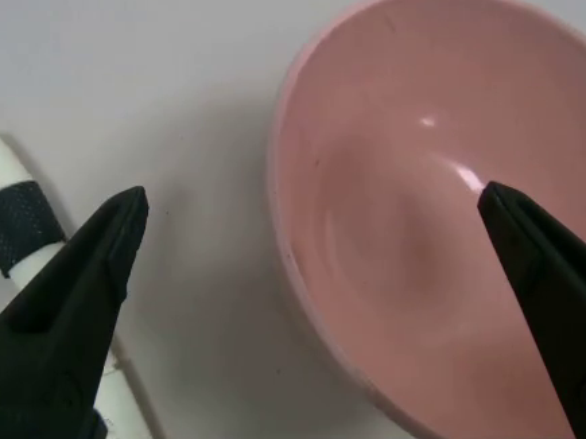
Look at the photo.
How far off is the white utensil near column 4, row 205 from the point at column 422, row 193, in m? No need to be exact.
0.18 meters.

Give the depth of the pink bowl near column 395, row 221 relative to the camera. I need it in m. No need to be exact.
0.21 meters.

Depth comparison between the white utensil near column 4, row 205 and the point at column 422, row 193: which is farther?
The point at column 422, row 193.

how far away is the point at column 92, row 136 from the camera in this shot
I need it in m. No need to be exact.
0.19 meters.

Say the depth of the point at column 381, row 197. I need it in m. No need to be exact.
0.21 meters.

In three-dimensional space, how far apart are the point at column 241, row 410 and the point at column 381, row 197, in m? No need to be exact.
0.11 meters.

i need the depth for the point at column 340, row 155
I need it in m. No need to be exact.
0.19 meters.

